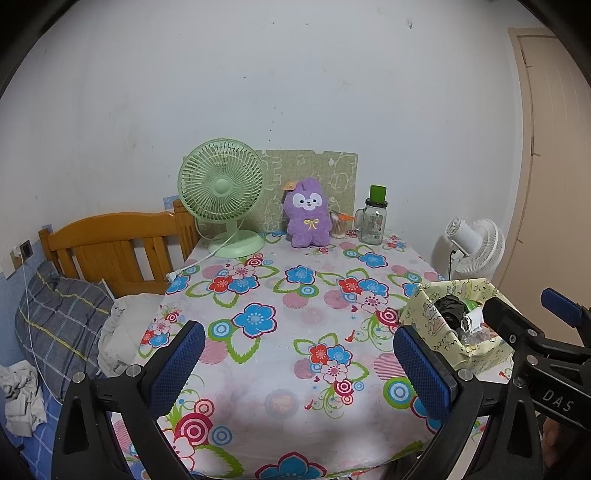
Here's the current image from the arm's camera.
Operator: Camera-wise, the surface at (341, 387) or the surface at (182, 232), which is closer?
Robot: The surface at (341, 387)
Operator: Given the surface at (393, 435) and the surface at (235, 155), return the one farther from the camera.
Robot: The surface at (235, 155)
Operator: camera-to-surface at (349, 78) minus camera-to-surface at (248, 171)?
Robot: ~7.6 cm
Operator: Report the depth value at the surface at (315, 282).
Robot: ~52.4 cm
